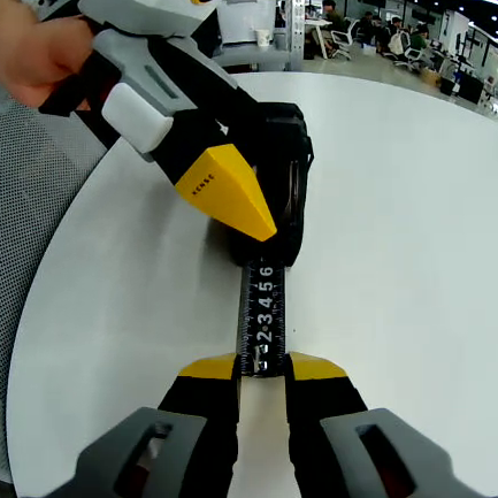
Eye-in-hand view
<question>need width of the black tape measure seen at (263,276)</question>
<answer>I'd put it at 2.3 centimetres.</answer>
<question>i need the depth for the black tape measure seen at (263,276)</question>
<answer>About 14.0 centimetres.</answer>
